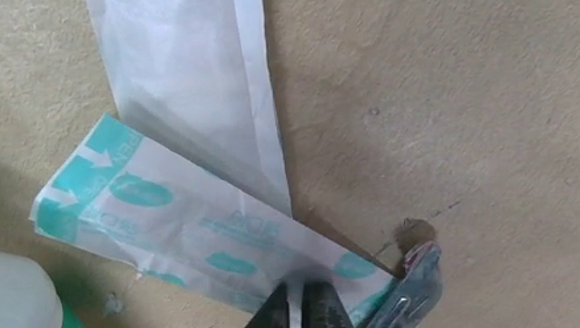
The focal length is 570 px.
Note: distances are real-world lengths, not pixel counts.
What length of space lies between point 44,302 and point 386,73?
8.6 cm

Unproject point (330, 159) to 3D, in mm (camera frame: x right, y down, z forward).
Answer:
(9, -1, 129)

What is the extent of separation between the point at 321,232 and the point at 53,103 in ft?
0.214

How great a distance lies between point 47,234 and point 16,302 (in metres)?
0.022

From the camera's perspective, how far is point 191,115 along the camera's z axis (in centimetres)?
12.0

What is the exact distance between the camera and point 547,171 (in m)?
0.133

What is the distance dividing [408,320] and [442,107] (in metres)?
0.062

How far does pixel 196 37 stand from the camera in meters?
0.110

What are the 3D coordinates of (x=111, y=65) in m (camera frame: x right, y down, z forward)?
(-0.034, -0.019, 0.113)

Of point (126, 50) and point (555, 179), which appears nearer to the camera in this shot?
point (126, 50)

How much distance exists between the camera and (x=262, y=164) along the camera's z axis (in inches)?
4.99

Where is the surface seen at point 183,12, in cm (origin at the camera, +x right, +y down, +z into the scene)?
(-1.9, -2.7, 10.7)

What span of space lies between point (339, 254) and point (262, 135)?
3.7 cm

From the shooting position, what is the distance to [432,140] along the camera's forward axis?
0.128 m

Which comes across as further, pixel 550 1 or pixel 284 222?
pixel 284 222

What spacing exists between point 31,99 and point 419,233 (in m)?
0.092

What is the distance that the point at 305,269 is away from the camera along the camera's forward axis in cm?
14.1

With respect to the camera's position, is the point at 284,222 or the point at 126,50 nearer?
the point at 126,50

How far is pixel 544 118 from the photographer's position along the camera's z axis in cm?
12.6

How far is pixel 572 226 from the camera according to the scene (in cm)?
14.1

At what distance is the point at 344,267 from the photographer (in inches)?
5.58
